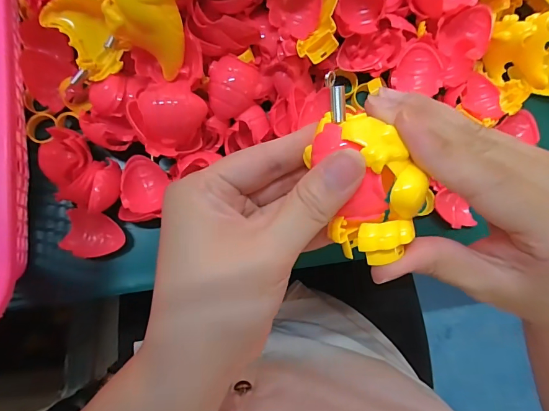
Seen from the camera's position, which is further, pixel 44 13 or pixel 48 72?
pixel 48 72

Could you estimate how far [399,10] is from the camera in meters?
0.306

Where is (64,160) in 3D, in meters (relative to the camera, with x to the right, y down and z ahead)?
(-0.157, -0.034, 0.268)

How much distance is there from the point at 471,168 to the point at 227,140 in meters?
0.182

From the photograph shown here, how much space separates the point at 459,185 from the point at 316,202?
56mm

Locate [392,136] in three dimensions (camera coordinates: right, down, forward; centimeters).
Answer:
(4.8, -2.8, 14.7)

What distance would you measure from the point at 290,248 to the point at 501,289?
0.328ft

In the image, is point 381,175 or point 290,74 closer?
point 381,175

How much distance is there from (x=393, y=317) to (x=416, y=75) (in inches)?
12.11

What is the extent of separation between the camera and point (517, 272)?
158 millimetres

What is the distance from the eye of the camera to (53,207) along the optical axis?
0.295 metres

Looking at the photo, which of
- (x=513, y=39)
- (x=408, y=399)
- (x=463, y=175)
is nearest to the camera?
(x=463, y=175)

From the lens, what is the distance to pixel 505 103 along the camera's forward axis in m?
0.327

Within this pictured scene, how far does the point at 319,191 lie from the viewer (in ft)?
0.476

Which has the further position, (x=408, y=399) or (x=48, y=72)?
(x=48, y=72)

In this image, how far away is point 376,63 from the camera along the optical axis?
30.9 centimetres

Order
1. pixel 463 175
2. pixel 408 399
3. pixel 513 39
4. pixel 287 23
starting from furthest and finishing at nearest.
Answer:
pixel 513 39
pixel 287 23
pixel 408 399
pixel 463 175

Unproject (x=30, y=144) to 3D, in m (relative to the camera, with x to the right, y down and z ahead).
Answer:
(-0.193, -0.048, 0.282)

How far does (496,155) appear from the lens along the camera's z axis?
0.149 m

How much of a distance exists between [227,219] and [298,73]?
0.179 m

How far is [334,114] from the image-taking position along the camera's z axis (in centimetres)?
16.1

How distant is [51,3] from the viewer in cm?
24.5
